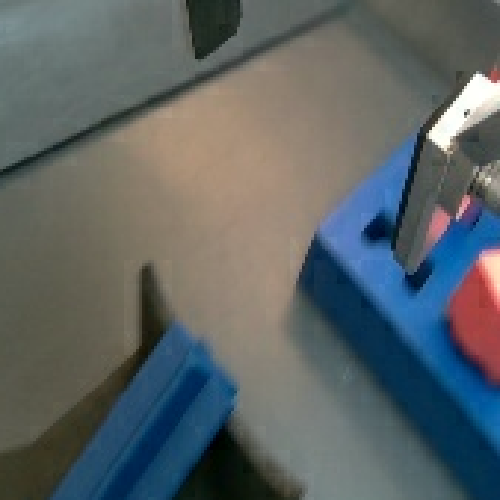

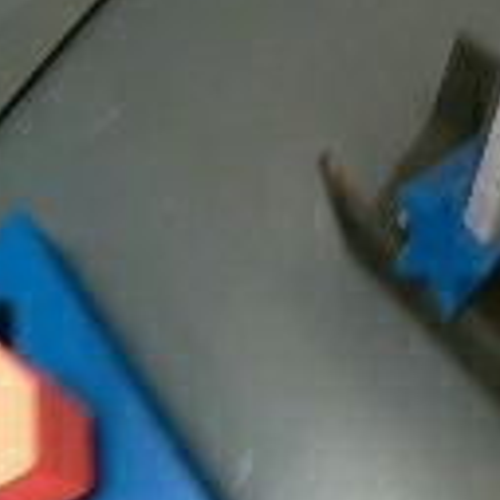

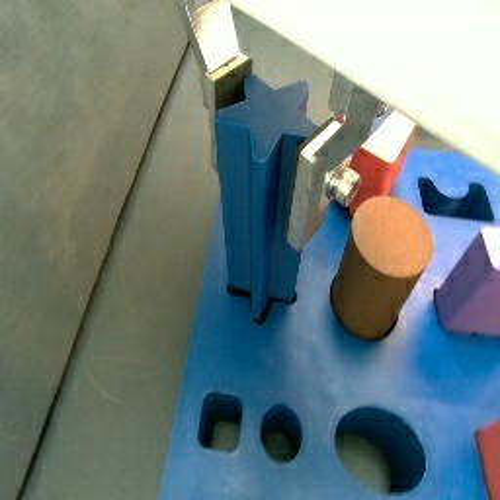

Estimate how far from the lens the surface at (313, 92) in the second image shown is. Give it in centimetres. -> 38.6
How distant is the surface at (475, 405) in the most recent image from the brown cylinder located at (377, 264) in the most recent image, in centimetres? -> 8.7
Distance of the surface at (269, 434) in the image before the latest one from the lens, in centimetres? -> 32.7
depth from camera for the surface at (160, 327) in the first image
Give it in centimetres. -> 26.0
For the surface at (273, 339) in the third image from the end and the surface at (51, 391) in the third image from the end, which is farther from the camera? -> surface at (273, 339) in the third image from the end
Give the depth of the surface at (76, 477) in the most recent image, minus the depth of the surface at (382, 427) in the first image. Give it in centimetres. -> -11.6
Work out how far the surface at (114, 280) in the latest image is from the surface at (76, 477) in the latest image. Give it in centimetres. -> 11.8
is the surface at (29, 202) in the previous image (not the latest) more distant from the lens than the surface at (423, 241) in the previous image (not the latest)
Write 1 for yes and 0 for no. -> 1
